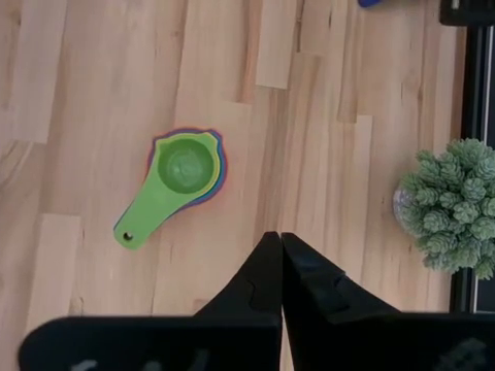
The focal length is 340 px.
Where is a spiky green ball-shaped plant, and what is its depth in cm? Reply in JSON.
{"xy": [477, 221], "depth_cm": 31.6}
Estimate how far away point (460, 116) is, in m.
0.47
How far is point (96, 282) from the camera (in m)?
0.38
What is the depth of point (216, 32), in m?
0.42
